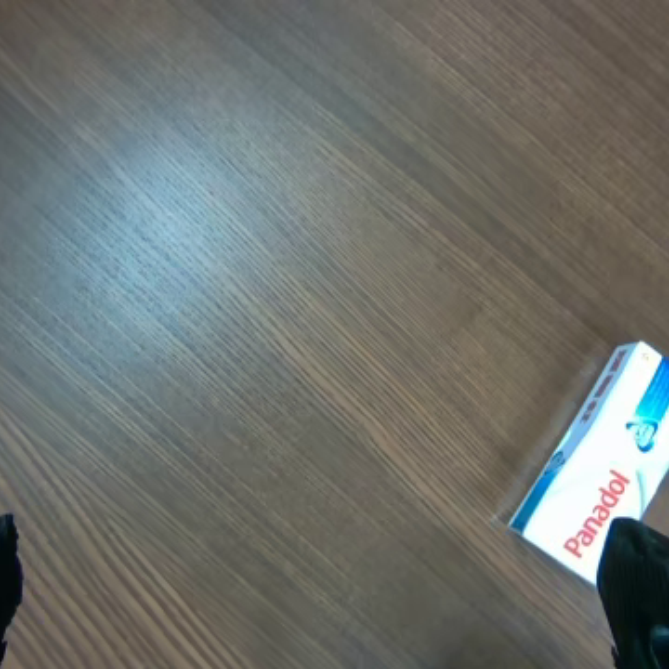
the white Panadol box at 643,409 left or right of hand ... Right.
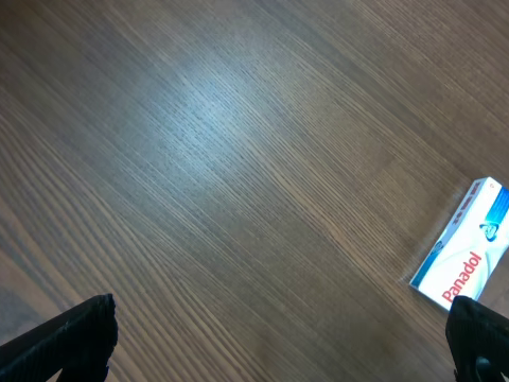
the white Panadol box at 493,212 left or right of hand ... Right.
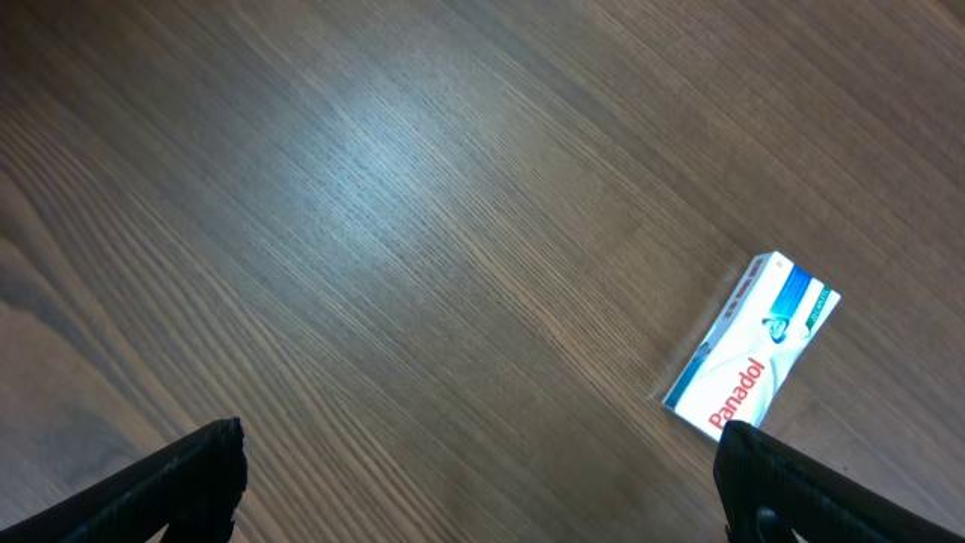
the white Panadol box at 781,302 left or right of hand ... Right.
